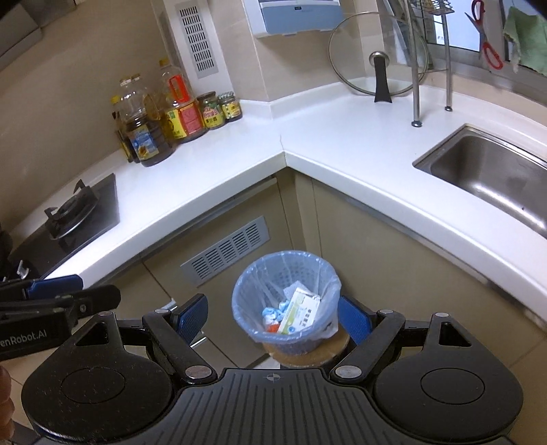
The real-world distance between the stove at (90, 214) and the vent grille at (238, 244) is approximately 420 mm.
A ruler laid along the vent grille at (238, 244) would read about 233 mm.
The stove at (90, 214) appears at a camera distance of 562 mm.
